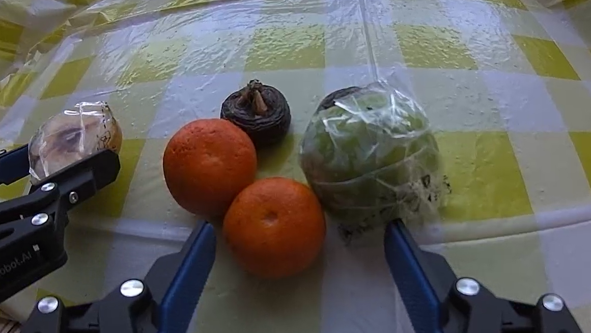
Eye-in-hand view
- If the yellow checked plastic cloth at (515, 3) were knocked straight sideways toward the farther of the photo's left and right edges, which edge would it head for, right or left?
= left
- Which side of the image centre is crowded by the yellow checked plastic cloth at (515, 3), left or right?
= right
